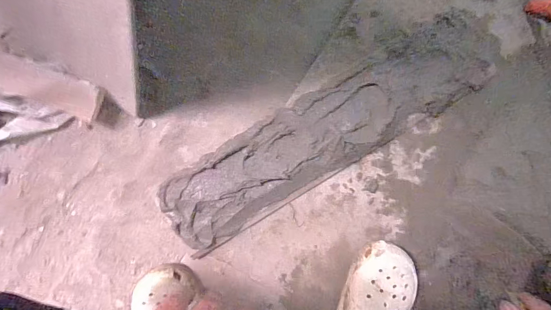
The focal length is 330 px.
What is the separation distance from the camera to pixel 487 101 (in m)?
0.541

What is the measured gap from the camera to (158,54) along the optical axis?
52.0cm

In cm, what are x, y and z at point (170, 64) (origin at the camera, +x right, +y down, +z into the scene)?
(-17.0, -14.6, 52.7)

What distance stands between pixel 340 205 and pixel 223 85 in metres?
0.282

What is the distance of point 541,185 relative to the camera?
50.4cm

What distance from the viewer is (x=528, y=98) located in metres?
0.532

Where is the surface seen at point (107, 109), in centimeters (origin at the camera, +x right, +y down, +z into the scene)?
(-26.6, -7.1, 51.7)

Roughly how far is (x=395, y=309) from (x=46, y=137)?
62.3 centimetres

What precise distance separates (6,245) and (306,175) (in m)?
0.506

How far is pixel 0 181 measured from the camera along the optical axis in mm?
530

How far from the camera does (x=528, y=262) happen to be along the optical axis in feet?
1.690

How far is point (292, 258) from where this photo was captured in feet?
1.815

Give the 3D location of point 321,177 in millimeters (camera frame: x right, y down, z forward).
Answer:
(76, 37, 537)

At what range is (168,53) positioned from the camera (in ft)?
1.717

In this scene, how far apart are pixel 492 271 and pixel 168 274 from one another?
52.3 centimetres

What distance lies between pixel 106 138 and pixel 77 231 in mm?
165

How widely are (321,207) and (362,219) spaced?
0.237ft

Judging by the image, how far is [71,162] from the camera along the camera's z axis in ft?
1.764
